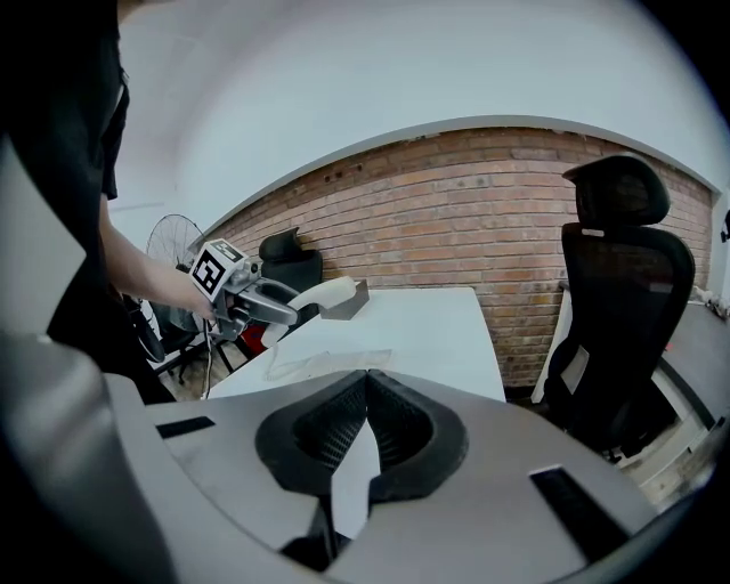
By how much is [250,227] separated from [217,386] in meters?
1.29

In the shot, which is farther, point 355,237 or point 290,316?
point 355,237

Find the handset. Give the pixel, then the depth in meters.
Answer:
[324, 298], 0.263 meters

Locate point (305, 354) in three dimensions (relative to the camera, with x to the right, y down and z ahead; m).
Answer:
(-0.167, 0.197, 0.451)

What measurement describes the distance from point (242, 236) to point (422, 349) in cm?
163.9

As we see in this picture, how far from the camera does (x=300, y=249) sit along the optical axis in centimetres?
88.9

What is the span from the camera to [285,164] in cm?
80.0

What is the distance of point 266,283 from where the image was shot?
0.30 m

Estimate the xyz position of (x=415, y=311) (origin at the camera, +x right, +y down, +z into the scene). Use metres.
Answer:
(0.180, 0.099, 0.592)

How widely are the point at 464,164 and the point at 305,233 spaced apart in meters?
0.94

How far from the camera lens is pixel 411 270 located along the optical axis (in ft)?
2.75

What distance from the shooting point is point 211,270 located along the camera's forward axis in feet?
0.68

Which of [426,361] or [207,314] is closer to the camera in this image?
[207,314]

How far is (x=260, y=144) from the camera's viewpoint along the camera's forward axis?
0.82 m

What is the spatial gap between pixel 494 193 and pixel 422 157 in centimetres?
35.3

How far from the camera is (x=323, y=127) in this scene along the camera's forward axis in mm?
657

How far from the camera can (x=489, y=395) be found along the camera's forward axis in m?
0.23

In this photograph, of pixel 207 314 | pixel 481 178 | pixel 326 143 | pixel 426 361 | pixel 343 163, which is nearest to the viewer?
pixel 207 314
